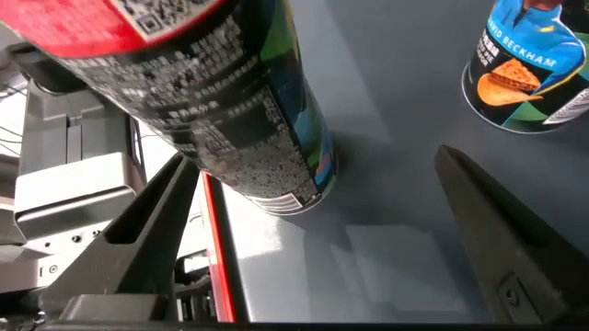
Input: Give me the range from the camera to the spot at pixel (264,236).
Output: 18.8 centimetres
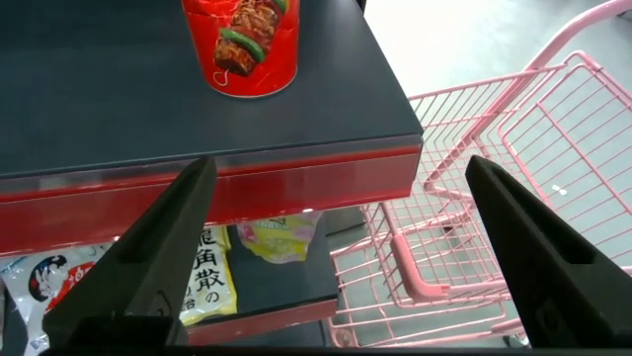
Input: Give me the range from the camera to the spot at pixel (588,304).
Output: 6.5 centimetres
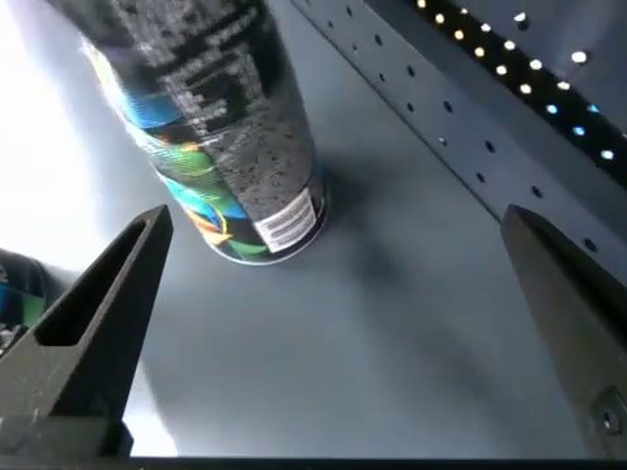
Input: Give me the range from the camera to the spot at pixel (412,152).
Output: 22.4 centimetres
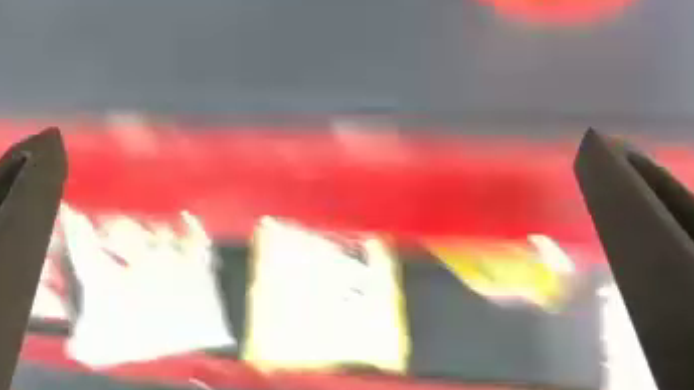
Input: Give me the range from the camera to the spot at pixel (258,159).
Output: 23.1 centimetres
